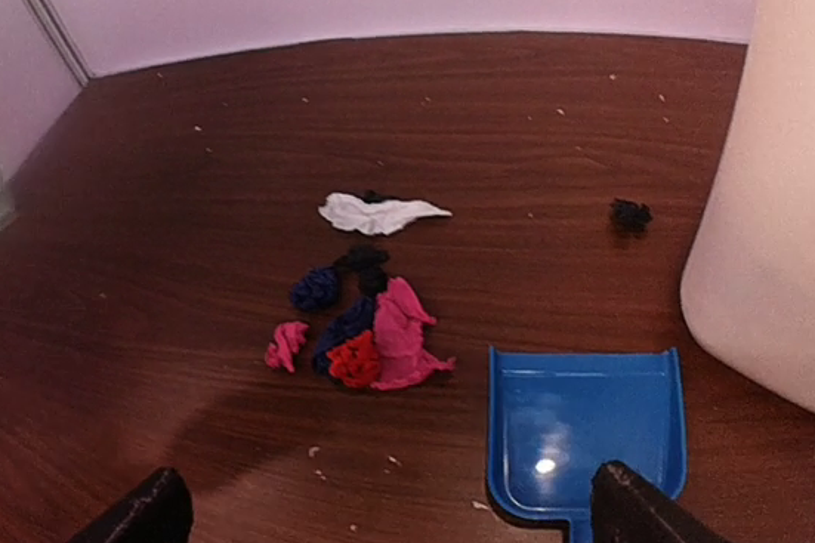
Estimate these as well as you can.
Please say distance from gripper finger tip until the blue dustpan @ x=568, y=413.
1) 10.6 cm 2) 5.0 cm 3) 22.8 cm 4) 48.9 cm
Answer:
3
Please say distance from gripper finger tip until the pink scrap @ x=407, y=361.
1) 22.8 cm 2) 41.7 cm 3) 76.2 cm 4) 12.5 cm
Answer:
1
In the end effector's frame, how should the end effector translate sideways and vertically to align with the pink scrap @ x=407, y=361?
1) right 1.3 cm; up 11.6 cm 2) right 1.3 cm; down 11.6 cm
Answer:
2
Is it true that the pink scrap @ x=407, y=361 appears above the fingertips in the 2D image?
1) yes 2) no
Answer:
1
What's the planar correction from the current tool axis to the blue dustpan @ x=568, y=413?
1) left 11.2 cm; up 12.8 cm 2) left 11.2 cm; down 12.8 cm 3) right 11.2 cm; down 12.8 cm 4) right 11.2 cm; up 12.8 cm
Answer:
3
